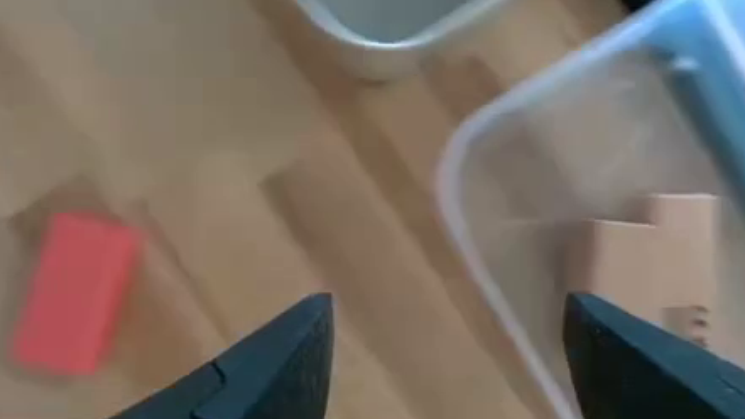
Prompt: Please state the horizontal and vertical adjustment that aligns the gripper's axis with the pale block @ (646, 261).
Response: 95 mm to the right / 44 mm down.

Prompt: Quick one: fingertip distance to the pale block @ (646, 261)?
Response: 160 mm.

